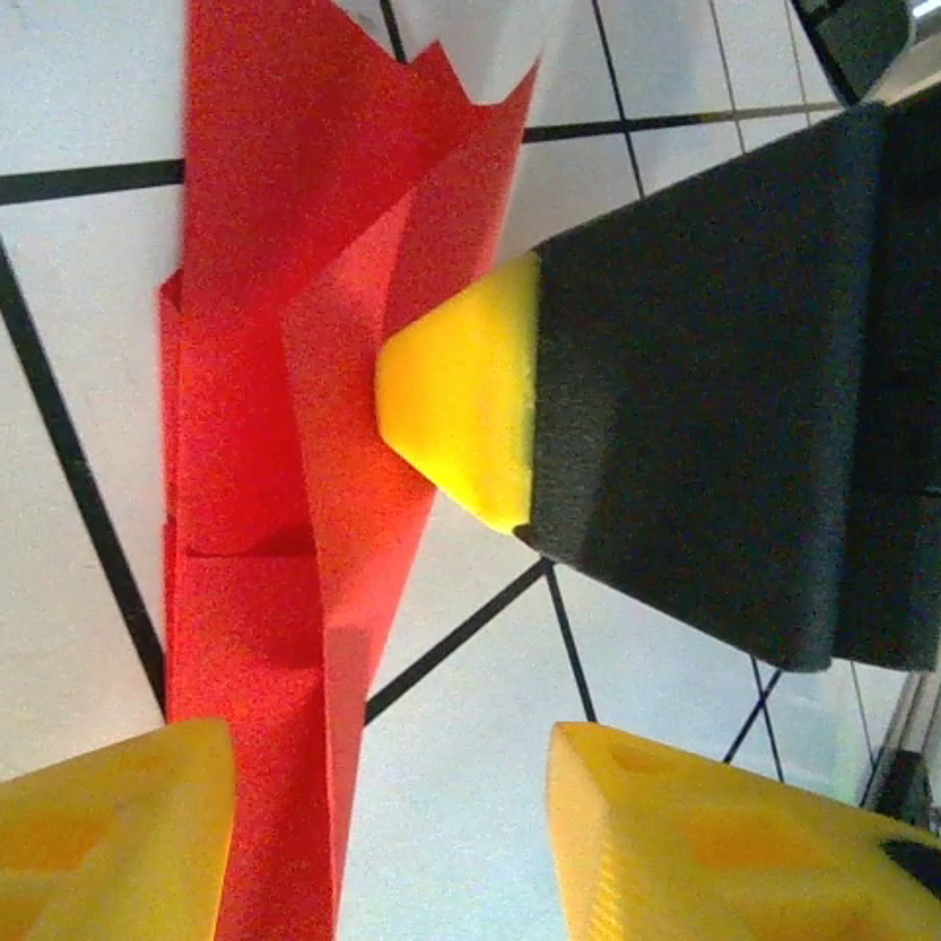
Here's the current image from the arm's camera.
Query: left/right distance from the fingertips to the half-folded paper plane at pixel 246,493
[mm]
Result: Probably 23 millimeters left.
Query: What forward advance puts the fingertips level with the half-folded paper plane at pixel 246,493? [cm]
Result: Approximately 4.5 centimeters.
